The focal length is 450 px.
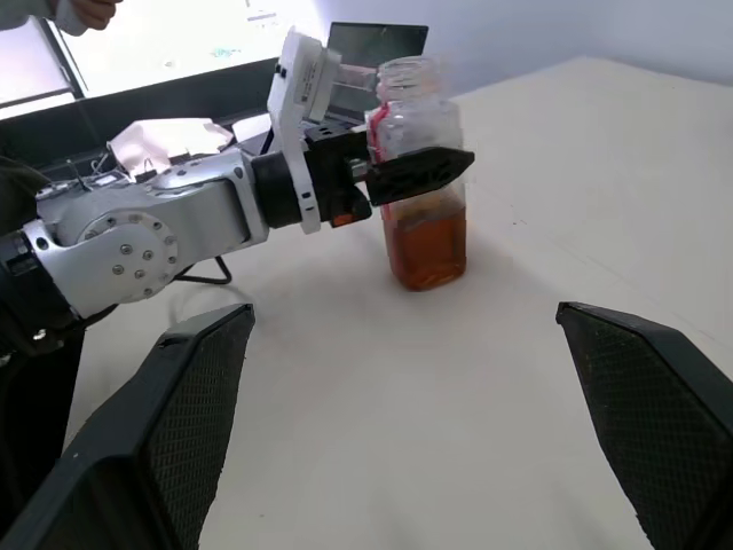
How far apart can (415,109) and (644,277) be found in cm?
21.7

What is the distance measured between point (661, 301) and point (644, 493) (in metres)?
0.297

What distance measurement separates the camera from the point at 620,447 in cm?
7.9

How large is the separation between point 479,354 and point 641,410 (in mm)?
240

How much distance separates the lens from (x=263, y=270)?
0.423 m

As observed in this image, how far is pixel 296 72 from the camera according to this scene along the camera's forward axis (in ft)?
0.798

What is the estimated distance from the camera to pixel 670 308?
1.022 feet

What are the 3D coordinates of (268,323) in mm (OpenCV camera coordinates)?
(-74, 39, 367)

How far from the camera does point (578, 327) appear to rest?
9.5 cm

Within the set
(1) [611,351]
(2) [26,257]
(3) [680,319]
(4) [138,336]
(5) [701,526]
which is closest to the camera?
(5) [701,526]

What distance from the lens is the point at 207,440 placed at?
0.074 m

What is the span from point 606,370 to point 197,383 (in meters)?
0.073

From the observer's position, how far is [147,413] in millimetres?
61

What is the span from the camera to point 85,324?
261 millimetres

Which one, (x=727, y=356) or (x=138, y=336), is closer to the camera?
(x=727, y=356)

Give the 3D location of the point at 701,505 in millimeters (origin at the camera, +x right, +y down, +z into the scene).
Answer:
(46, 31, 61)

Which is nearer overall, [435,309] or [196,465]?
[196,465]

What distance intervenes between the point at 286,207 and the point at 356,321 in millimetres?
114

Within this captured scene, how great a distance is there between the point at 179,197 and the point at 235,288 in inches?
6.42

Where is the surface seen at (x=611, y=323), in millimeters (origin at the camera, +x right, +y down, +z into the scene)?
(46, 9, 83)

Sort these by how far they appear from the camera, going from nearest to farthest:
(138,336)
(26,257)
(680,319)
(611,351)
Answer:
(611,351)
(26,257)
(680,319)
(138,336)

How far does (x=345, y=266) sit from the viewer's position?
1.341 ft

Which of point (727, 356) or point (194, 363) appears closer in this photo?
point (194, 363)
